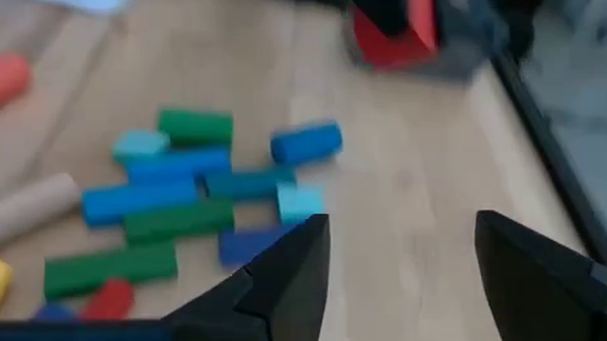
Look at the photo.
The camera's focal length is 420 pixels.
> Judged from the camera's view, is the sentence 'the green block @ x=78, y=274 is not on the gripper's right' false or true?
True
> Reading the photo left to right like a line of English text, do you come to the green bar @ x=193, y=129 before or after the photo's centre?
Before
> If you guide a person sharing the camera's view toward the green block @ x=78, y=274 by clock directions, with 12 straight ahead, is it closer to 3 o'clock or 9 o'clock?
9 o'clock
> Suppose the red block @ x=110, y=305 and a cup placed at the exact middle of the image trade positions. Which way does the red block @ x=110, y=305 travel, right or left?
Right
